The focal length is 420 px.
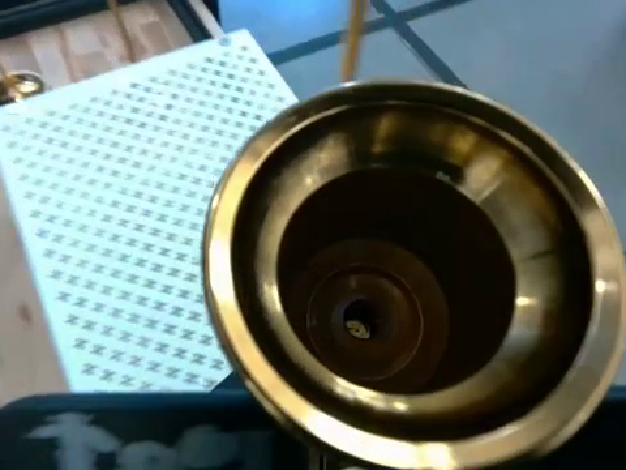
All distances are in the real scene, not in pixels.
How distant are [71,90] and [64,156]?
2.44 inches

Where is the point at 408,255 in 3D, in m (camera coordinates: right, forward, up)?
(0.023, 0.102, -0.005)

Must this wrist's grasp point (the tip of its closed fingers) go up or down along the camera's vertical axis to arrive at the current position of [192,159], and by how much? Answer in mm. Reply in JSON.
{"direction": "up", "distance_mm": 72}

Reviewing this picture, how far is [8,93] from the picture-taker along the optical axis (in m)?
0.472

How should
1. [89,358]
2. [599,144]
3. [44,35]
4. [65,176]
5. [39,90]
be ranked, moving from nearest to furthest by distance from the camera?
[89,358]
[65,176]
[39,90]
[44,35]
[599,144]

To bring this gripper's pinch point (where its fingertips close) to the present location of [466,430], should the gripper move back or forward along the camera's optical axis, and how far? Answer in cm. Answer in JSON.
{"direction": "back", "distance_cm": 6.6}

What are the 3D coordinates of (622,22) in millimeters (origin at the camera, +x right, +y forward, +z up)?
(1456, 1995, 996)

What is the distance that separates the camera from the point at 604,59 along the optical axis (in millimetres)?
1872

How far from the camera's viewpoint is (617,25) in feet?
6.505

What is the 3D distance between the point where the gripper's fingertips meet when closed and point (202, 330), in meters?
0.161

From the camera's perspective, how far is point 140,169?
0.968 feet

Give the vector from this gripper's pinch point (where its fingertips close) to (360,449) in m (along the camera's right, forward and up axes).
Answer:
(-0.003, -0.060, -0.007)

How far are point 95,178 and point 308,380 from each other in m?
0.279

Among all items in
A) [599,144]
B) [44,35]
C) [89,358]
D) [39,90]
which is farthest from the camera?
[599,144]

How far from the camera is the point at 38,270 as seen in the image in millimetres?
256

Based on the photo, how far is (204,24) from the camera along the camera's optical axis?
21.43 inches

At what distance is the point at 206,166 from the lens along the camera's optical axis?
11.83 inches

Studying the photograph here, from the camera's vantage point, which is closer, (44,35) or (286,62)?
(44,35)

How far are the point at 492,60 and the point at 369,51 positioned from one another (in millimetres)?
531

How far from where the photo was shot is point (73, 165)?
0.957 feet

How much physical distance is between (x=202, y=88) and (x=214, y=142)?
5.5cm

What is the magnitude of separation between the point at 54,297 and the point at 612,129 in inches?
79.83

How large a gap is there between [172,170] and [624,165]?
1855 mm

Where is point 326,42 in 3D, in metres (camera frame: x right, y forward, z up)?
(0.057, 1.778, 0.809)

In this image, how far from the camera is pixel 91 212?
27.7cm

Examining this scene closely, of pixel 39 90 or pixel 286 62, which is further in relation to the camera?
pixel 286 62

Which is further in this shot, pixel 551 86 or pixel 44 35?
pixel 551 86
